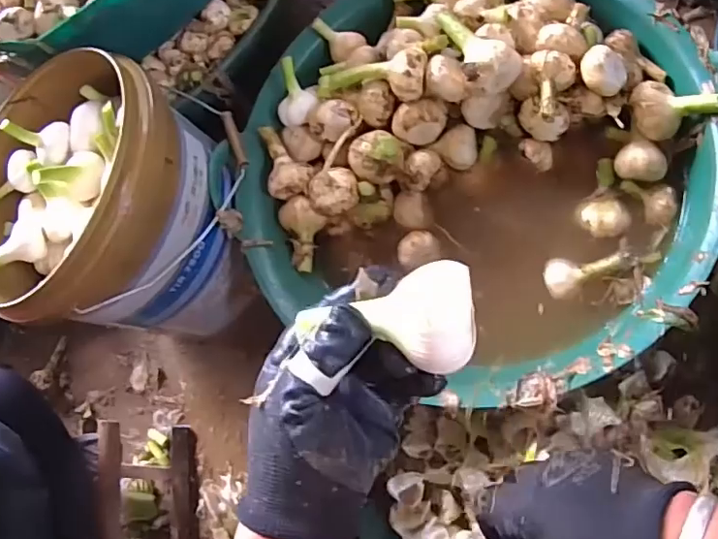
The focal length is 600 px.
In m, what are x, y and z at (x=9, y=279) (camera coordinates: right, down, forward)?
(-0.423, -0.004, 0.636)

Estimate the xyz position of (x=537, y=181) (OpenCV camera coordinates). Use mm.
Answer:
(197, -103, 645)

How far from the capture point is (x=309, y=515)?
0.28 metres

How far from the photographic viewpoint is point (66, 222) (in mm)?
631

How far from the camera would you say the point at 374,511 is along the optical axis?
665 millimetres

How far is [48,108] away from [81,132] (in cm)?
8.8

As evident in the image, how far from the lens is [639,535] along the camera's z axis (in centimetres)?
21.9

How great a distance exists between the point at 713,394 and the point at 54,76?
0.86 m

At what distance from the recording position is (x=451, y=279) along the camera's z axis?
0.28 metres

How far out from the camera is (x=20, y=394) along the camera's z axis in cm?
64.2

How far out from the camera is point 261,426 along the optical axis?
0.29 metres

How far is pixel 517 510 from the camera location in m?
0.26

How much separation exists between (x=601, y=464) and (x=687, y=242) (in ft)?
1.25

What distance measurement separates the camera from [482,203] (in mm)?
672

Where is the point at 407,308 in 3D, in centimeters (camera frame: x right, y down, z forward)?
(2.3, 1.8, 28.0)
